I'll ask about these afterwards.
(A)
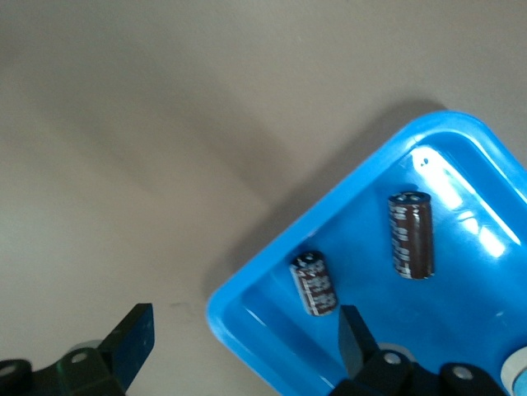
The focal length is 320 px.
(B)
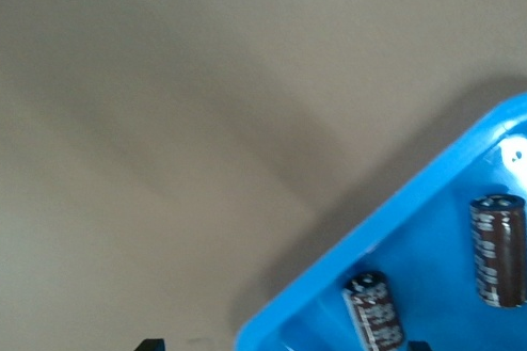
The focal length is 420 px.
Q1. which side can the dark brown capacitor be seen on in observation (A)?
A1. Right.

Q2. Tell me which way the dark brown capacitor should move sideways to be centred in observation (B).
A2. Left.

